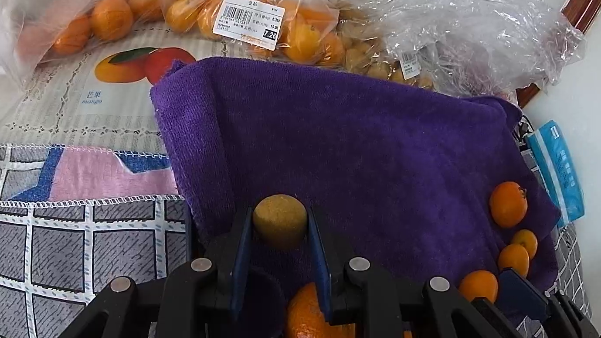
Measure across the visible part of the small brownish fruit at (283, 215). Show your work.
True size: about 2.2 cm
Edges: (267, 242), (294, 197)
Apparent size = sqrt((294 - 267)^2 + (242 - 197)^2) = 52 px
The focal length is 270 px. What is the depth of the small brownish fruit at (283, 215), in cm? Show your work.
Depth = focal length * true size / apparent size = 270 * 2.2 / 52 = 11.4 cm
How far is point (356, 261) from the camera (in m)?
0.078
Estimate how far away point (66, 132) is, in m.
0.133
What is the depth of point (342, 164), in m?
0.172
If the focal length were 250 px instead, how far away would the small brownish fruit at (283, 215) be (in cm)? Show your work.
Depth = focal length * true size / apparent size = 250 * 2.2 / 52 = 10.6 cm
